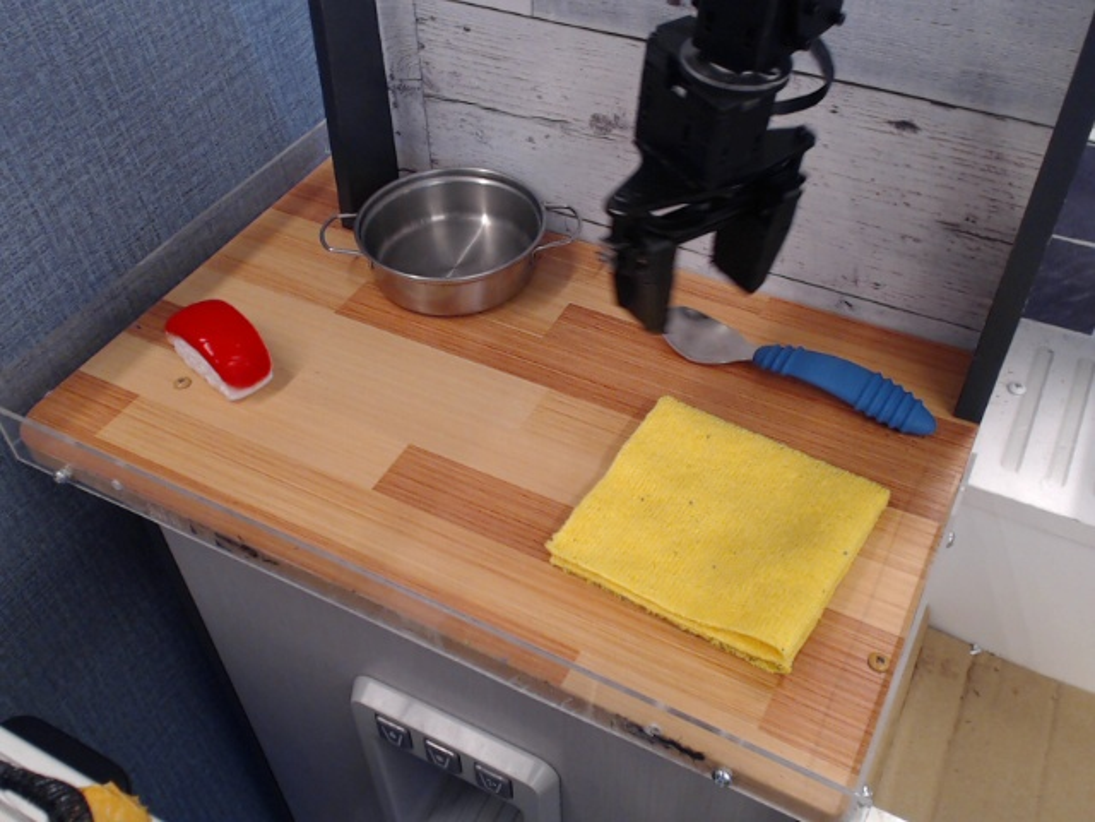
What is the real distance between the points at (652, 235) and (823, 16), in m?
0.096
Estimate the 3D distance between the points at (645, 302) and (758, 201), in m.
0.066
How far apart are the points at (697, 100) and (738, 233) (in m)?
0.085
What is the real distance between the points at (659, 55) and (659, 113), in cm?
2.2
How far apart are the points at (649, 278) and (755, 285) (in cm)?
7.2
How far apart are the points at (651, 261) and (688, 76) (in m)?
0.068
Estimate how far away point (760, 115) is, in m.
0.381
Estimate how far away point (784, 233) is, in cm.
43.6
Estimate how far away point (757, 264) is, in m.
0.445
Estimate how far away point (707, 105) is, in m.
0.372
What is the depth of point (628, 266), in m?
0.408
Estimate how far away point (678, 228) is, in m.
0.406
